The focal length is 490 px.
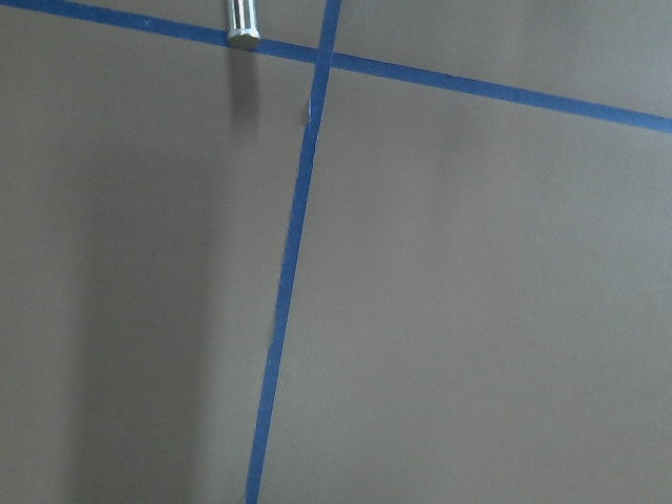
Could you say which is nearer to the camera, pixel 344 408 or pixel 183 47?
pixel 183 47

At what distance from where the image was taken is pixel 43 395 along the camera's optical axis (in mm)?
337

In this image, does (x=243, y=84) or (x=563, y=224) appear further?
(x=563, y=224)

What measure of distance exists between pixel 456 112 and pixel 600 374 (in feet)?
0.737

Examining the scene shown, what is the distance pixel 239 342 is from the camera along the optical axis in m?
0.344

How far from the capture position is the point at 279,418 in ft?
1.154

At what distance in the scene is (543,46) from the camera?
1.121 feet

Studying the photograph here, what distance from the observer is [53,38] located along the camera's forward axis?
31.6 cm

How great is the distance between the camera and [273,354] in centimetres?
34.7

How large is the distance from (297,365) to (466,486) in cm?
16.0

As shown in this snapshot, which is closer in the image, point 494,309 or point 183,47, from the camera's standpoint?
point 183,47

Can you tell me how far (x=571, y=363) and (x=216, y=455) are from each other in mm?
271

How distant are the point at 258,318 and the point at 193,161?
0.386ft

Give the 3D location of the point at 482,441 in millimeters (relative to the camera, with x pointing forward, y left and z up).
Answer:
(365, -109, -144)

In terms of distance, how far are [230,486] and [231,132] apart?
0.253 m

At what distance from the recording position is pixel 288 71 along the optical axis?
1.082ft

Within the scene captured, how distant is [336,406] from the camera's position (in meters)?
0.354

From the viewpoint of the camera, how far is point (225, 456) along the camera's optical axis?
35.1cm

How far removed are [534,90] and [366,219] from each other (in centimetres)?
15.0

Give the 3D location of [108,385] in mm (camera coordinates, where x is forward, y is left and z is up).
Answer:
(340, 160, -95)

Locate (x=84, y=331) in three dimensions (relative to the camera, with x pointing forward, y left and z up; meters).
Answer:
(0.335, 0.175, -0.056)
